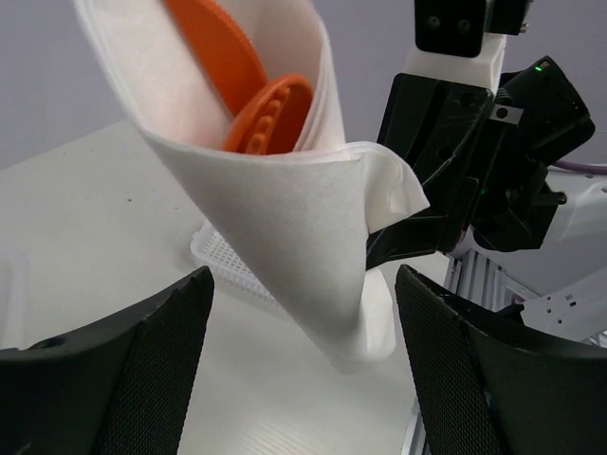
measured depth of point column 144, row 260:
0.540 meters
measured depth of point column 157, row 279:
0.526 meters
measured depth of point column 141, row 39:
0.072 meters
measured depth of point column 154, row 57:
0.074 meters
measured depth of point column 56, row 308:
0.450 meters
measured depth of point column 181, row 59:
0.080 meters
